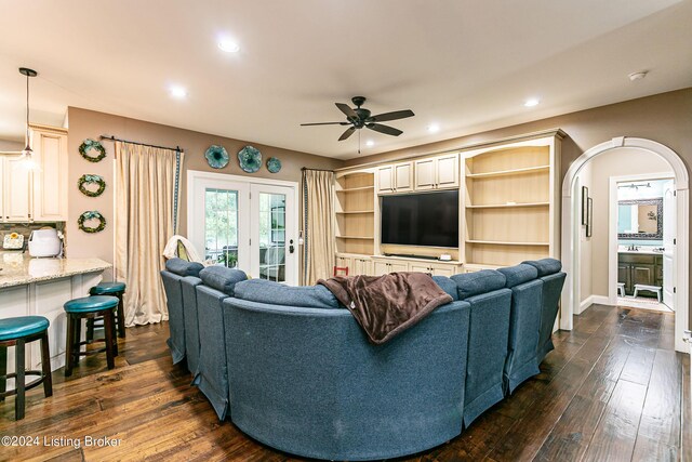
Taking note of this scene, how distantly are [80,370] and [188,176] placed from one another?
9.21 ft

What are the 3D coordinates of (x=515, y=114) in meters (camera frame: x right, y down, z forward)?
(2.21, -1.53, 4.11)

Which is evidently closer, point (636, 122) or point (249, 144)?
point (636, 122)

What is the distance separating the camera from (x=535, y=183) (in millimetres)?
4414

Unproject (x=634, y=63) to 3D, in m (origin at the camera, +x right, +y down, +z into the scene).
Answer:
(2.58, -1.50, 2.81)

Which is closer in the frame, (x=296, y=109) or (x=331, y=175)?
(x=296, y=109)

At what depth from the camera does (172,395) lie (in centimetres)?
249

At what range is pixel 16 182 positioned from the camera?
420 centimetres

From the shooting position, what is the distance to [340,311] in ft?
5.69

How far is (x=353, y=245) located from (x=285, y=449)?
516 centimetres

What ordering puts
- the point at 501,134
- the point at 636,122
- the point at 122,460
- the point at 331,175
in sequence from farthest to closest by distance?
the point at 331,175 → the point at 501,134 → the point at 636,122 → the point at 122,460

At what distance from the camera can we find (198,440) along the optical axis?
6.40 feet

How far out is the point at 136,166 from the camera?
427cm

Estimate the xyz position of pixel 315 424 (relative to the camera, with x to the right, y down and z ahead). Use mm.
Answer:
(-172, 1079, 1753)

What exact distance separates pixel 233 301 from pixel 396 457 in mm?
1310

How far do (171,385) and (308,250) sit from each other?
3.83m

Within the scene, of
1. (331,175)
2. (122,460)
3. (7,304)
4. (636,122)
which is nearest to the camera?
(122,460)

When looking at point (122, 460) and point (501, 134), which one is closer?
point (122, 460)

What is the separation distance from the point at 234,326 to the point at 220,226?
11.5 ft

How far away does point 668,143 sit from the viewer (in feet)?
11.2

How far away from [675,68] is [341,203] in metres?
5.12

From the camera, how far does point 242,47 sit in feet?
8.34

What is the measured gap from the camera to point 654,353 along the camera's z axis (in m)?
3.29
